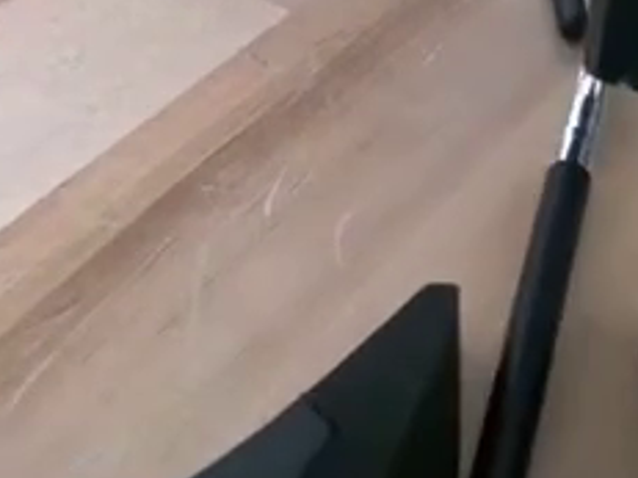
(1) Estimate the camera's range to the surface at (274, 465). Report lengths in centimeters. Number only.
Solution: 6.8
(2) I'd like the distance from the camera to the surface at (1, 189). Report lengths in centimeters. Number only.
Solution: 12.5
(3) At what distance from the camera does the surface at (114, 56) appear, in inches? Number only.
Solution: 5.3
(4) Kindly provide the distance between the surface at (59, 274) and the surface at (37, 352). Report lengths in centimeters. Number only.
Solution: 1.0
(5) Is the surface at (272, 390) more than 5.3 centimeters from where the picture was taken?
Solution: Yes.
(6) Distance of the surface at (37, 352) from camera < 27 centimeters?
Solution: Yes.
